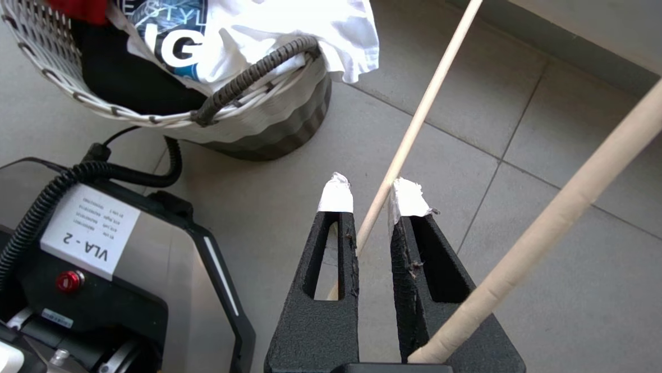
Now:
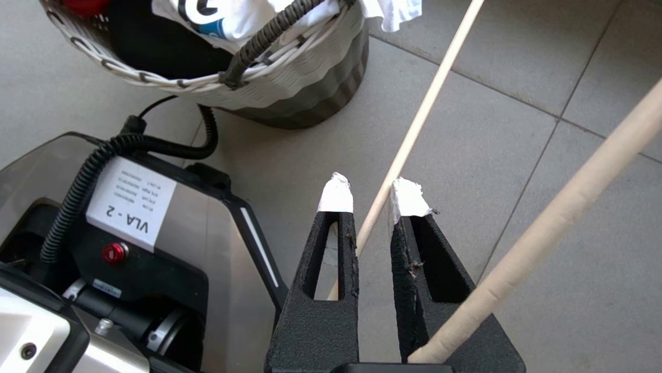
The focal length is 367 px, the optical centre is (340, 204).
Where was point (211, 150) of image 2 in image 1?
[174, 178]
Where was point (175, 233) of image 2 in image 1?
[136, 261]
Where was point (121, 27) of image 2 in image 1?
[95, 62]
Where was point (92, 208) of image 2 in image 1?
[48, 235]
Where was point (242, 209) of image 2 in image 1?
[205, 238]
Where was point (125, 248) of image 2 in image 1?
[81, 276]
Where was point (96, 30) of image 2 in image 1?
[68, 62]
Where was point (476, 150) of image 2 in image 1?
[428, 186]
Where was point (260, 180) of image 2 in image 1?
[222, 209]
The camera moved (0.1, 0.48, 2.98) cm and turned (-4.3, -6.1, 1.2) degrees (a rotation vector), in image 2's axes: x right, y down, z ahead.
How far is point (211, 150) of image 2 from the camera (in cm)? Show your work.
In image 1: (174, 178)
Lens distortion: small
Corrected for the turn = (174, 178) rotated by (4.3, 6.1, -1.2) degrees = (217, 155)
Parallax in x = 217 - 211 = 6 px, too small to triangulate
Depth ≈ 63.5 cm
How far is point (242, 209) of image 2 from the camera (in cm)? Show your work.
In image 1: (205, 238)
Lens distortion: small
Corrected for the turn = (205, 238) rotated by (4.3, 6.1, -1.2) degrees = (249, 212)
Parallax in x = 249 - 242 = 7 px, too small to triangulate
Depth ≈ 48.4 cm
